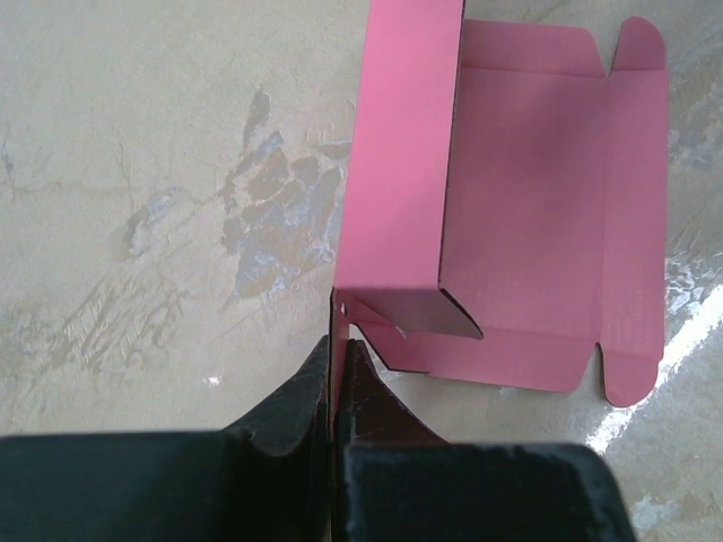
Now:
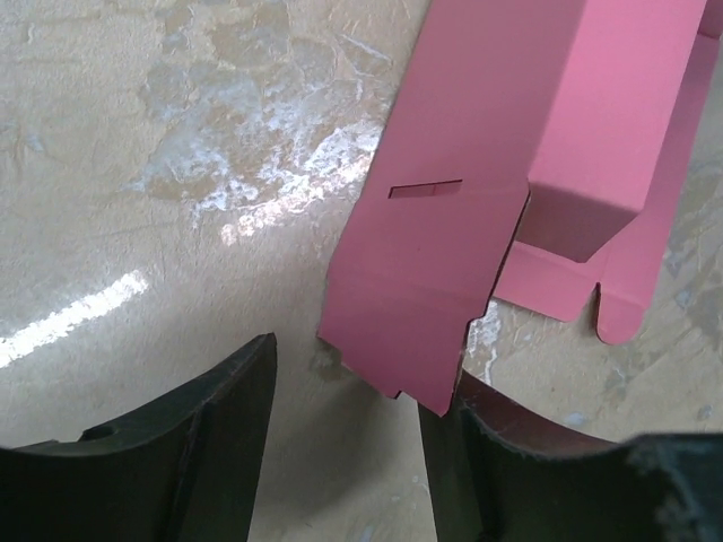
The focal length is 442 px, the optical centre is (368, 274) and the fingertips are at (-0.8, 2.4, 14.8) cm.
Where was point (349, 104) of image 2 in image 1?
[338, 183]
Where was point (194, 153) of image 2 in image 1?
[258, 261]
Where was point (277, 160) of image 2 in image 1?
[305, 243]
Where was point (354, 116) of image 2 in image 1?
[343, 190]
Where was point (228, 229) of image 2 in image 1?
[290, 299]
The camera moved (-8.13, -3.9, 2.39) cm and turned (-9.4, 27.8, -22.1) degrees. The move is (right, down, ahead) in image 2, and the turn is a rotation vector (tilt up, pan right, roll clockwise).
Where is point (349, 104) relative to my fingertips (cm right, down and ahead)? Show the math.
Same point in image 1: (338, 183)
Lens distortion: small
With the camera's turn undone = (338, 183) rotated by (9.4, -27.8, 22.1) degrees = (157, 32)
Parallax in x = 157 - 349 = -192 px
Pixels from centre = 157 - 368 = -211 px
Depth = (focal length * move right - pixels from centre * move ahead) / parallax = (442 * (-8.13) - (-211) * 2.39) / (-192) = (-3593.46 - (-504.29)) / (-192) = -3089.17 / (-192) = 16.1 cm
Right of the camera = (x - centre x) * depth / focal length = (349 - 368) * 16.1 / 442 = -0.7 cm
Down from the camera = (y - centre y) * depth / focal length = (104 - 274) * 16.1 / 442 = -6.2 cm
Offset = (right, down, depth) - fingertips = (-0.7, -6.2, 16.1) - (-0.8, 2.4, 14.8) = (0.1, -8.6, 1.3) cm
Is that point where the fingertips would close? no
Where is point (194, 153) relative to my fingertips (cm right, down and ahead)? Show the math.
Same point in image 1: (258, 261)
Lens distortion: small
With the camera's turn undone = (258, 261) rotated by (9.4, -27.8, 22.1) degrees = (7, 68)
Parallax in x = 7 - 194 = -187 px
Pixels from centre = 7 - 368 = -361 px
Depth = (focal length * move right - pixels from centre * move ahead) / parallax = (442 * (-8.13) - (-361) * 2.39) / (-187) = (-3593.46 - (-862.79)) / (-187) = -2730.67 / (-187) = 14.6 cm
Right of the camera = (x - centre x) * depth / focal length = (194 - 368) * 14.6 / 442 = -5.7 cm
Down from the camera = (y - centre y) * depth / focal length = (153 - 274) * 14.6 / 442 = -4.0 cm
Offset = (right, down, depth) - fingertips = (-5.7, -4.0, 14.6) - (-0.8, 2.4, 14.8) = (-4.9, -6.4, -0.2) cm
Is that point where the fingertips would close? no
